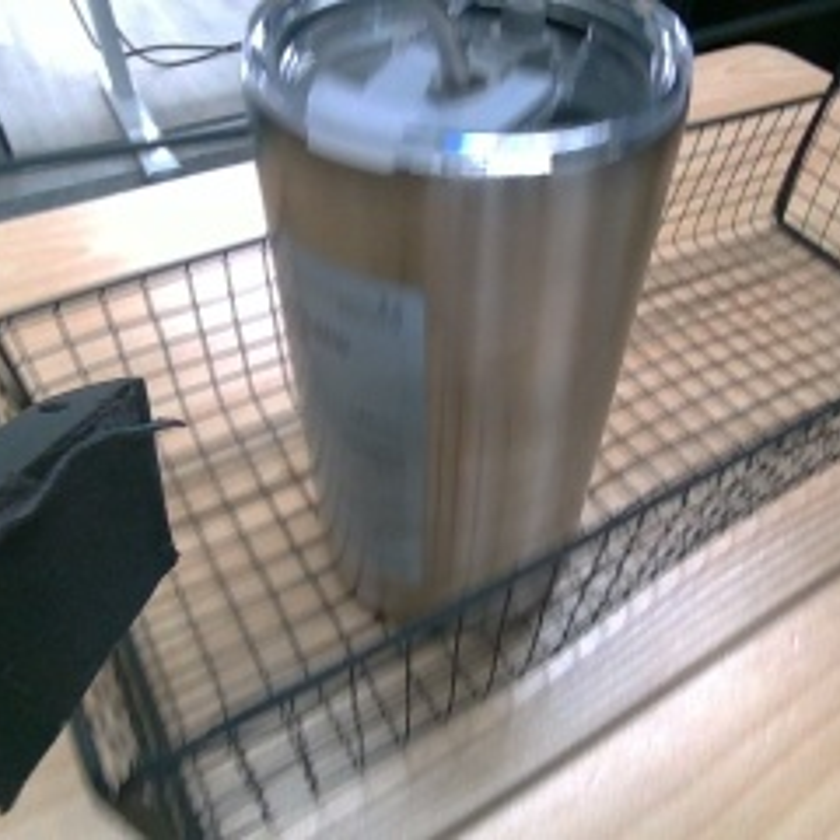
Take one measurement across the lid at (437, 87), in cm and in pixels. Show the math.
Actual span ≈ 8.0 cm
Endpoints: (246, 87), (687, 87)
Span in the image = 687 - 246 = 441 px
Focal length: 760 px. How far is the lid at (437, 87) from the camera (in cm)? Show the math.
Distance = focal length * actual span / span in the image = 760 * 8.0 / 441 = 13.8 cm
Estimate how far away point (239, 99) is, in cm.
180.7
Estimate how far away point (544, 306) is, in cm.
14.6
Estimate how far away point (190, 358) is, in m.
0.31
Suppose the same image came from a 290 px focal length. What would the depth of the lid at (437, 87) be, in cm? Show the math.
Distance = focal length * actual span / span in the image = 290 * 8.0 / 441 = 5.3 cm
